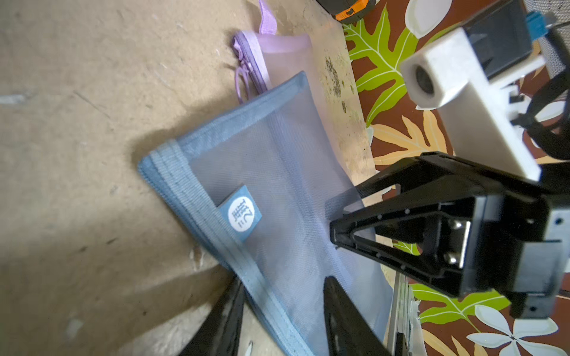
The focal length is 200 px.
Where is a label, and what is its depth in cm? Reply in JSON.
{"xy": [241, 214], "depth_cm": 10.1}
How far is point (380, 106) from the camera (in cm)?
48.1
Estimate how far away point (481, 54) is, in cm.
10.0
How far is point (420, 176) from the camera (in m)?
0.154
